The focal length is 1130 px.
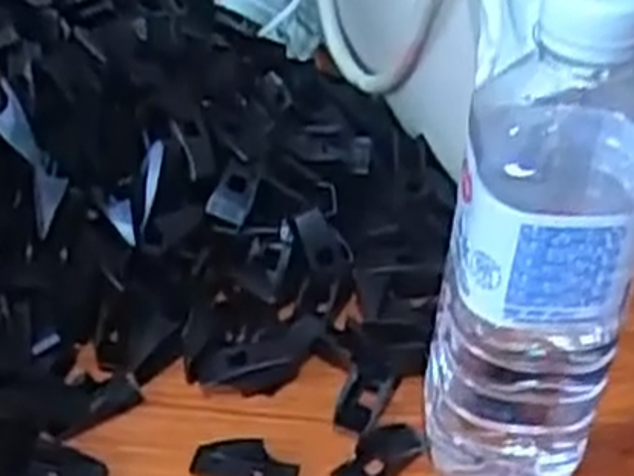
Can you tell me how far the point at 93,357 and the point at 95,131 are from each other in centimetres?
10.6

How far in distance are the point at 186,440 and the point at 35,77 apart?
0.179 meters

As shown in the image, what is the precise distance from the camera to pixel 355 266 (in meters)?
0.526

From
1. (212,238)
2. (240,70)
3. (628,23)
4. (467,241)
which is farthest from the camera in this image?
(240,70)

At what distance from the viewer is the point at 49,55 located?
0.525 metres

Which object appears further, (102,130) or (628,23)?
(102,130)

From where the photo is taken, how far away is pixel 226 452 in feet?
1.482

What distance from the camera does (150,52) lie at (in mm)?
533

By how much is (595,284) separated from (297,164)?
19.6 centimetres

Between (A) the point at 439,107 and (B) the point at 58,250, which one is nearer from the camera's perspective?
(B) the point at 58,250

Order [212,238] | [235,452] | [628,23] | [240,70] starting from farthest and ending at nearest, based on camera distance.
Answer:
[240,70] > [212,238] > [235,452] > [628,23]

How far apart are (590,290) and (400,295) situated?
16.1 centimetres

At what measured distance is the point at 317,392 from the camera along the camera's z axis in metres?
0.482

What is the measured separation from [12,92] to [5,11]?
0.143 ft

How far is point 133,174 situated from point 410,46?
0.466ft

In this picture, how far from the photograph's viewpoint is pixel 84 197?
0.501m

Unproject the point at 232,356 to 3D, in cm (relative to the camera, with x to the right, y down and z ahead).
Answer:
(-3.6, 5.0, 48.0)

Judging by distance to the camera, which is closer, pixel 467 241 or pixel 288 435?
pixel 467 241

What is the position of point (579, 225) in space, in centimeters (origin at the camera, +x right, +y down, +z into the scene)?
(8.1, -0.4, 34.8)

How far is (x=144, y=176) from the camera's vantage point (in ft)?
1.655

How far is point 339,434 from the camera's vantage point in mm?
461

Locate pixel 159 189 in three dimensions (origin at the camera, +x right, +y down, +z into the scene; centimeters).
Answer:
(-7.0, -2.1, 50.2)

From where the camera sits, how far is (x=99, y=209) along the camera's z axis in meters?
0.506
